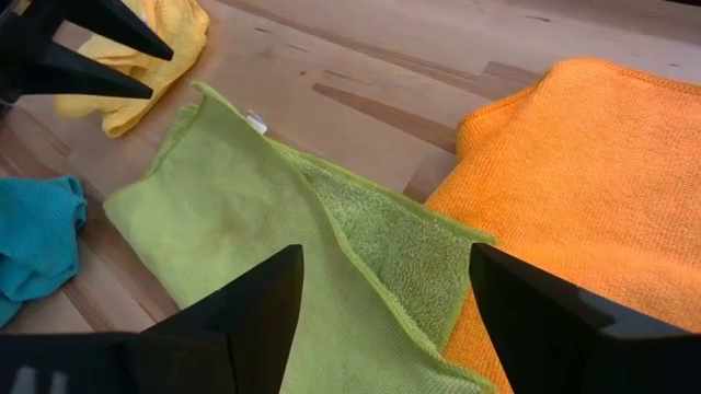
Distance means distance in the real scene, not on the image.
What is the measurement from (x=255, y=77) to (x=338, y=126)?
0.337ft

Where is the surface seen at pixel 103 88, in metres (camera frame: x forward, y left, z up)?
(0.221, 0.160, 0.069)

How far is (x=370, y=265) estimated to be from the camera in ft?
0.765

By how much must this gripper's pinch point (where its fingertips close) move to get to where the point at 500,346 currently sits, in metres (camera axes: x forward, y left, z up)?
(-0.021, -0.025, -0.019)

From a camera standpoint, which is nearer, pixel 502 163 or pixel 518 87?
pixel 502 163

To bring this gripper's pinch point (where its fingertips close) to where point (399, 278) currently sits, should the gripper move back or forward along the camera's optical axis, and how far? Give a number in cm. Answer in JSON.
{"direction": "forward", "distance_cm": 10.1}

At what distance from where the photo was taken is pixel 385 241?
23.2 centimetres

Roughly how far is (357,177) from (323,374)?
0.430 feet

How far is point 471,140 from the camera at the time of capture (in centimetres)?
21.6

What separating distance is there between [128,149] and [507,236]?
34.9 cm

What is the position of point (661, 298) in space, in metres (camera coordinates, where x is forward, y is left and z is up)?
(0.169, -0.146, -0.048)

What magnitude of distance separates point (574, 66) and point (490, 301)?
0.182 m

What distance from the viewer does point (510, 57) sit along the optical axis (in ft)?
0.789

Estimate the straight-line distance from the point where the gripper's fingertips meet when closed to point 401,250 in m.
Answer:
0.107

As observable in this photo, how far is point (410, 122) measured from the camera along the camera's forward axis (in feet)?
0.827

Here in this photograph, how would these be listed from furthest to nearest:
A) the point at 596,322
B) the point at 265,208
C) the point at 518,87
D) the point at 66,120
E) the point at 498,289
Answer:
the point at 66,120, the point at 265,208, the point at 518,87, the point at 498,289, the point at 596,322

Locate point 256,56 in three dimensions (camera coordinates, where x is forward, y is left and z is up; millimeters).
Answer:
(321, 91, 129)

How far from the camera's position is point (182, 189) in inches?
12.06

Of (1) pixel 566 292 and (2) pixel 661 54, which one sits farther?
(2) pixel 661 54

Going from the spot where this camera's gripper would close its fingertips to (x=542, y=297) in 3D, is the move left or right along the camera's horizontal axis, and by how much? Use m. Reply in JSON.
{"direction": "right", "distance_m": 0.027}

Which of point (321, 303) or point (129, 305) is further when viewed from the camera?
point (129, 305)

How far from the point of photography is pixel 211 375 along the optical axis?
0.173 feet

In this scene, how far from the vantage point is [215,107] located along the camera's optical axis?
310 mm

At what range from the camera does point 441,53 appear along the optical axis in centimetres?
25.9

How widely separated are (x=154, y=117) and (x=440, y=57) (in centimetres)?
27.4

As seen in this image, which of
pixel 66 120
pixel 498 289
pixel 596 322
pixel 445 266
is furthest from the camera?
pixel 66 120

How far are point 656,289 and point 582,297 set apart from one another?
0.468ft
